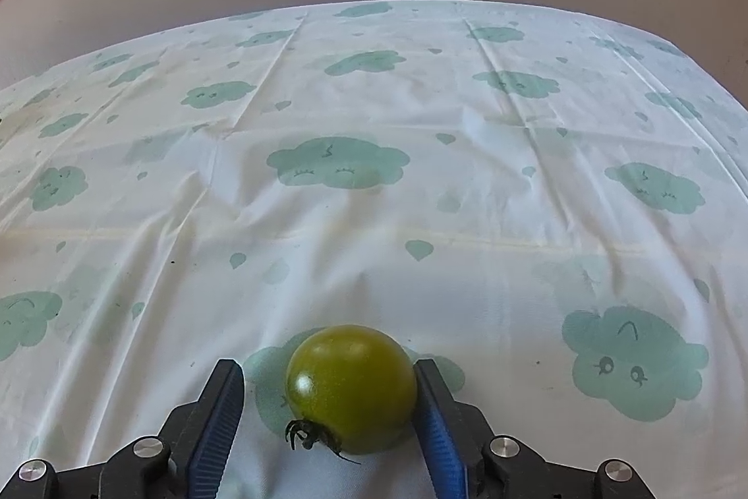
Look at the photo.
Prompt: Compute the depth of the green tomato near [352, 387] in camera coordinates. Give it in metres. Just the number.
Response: 0.098

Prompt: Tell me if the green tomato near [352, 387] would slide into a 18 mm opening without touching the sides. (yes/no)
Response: No.

